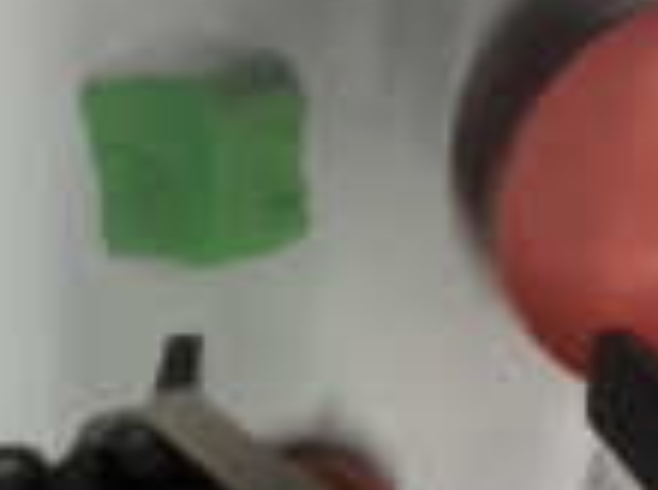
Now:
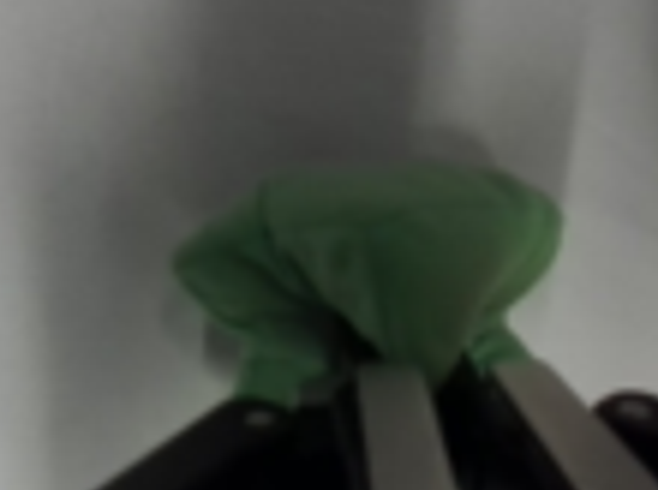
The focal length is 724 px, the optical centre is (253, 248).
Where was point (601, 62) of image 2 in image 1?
[339, 22]
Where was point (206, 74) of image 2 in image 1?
[109, 21]
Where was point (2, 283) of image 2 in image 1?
out of view
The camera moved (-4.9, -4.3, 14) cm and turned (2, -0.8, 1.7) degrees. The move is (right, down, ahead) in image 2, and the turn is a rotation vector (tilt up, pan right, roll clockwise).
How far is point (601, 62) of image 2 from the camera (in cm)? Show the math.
Match in image 1: (339, 22)
Lens distortion: small
Without the rotation = (339, 22) rotated by (-2, 0.8, -1.7) degrees = (342, 47)
Disparity in x = 342 - 601 = -259 px
Pixels from centre = 342 - 253 = 89 px
Depth = (focal length * move right - pixels from centre * move ahead) / disparity = (724 * (-4.9) - 89 * 14) / (-259) = (-3547.6 - 1246) / (-259) = -4793.6 / (-259) = 18.5 cm
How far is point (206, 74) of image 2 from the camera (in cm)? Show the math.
Match in image 1: (109, 21)
Lens distortion: small
Without the rotation = (109, 21) rotated by (-2, 0.8, -1.7) degrees = (115, 53)
Disparity in x = 115 - 206 = -91 px
Pixels from centre = 115 - 253 = -138 px
Depth = (focal length * move right - pixels from centre * move ahead) / disparity = (724 * (-4.9) - (-138) * 14) / (-91) = (-3547.6 - (-1932)) / (-91) = -1615.6 / (-91) = 17.8 cm
